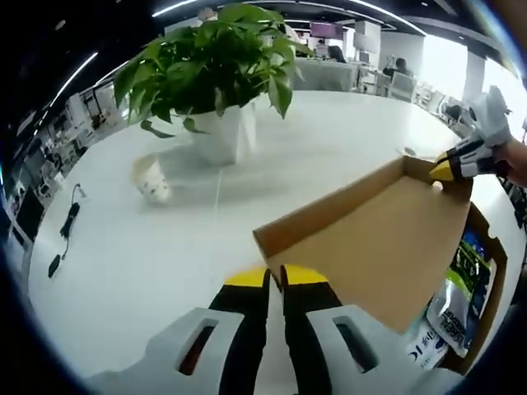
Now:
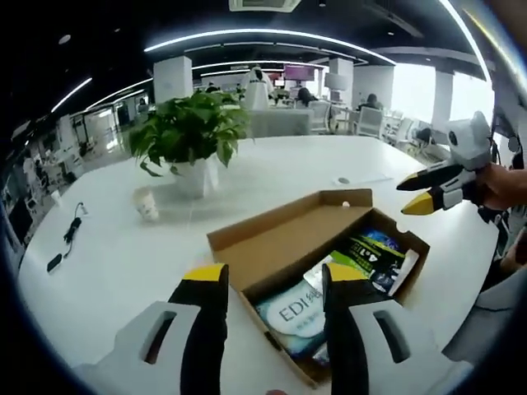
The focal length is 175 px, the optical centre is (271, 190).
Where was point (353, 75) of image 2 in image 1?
[381, 39]
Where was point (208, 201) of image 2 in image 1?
[243, 168]
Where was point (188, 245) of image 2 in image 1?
[219, 247]
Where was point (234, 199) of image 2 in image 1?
[283, 167]
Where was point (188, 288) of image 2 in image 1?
on the gripper
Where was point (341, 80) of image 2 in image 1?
[369, 42]
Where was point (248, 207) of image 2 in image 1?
[306, 181]
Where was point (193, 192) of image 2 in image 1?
[220, 157]
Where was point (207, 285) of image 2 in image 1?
on the gripper
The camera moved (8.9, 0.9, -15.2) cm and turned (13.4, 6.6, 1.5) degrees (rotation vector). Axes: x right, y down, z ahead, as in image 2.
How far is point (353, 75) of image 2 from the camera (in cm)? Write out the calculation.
Match in image 1: (381, 39)
Lens distortion: too large to triangulate
Depth by eye ≈ 508.0 cm
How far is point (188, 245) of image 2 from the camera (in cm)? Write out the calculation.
Match in image 1: (219, 247)
Lens distortion: too large to triangulate
Depth by eye ≈ 34.4 cm
